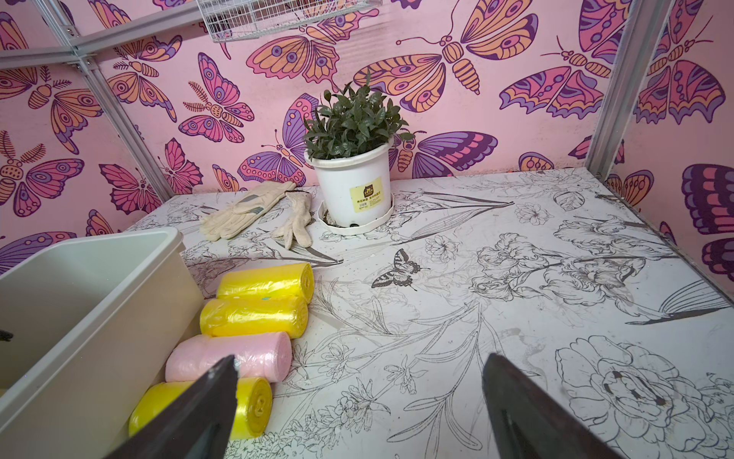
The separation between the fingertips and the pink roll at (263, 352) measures 0.230 metres.
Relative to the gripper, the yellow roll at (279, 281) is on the left.
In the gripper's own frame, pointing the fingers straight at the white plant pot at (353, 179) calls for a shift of 0.017 metres to the left and 0.043 metres down.
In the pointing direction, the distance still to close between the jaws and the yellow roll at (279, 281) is 0.228 metres.
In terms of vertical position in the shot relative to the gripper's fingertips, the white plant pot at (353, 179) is further up.
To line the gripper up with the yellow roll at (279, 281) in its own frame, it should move 0.117 metres to the left and 0.138 metres down.
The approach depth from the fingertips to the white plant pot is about 0.366 metres.
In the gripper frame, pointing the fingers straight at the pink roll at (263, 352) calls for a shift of 0.108 metres to the left and 0.155 metres down.
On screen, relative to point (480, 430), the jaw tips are higher.
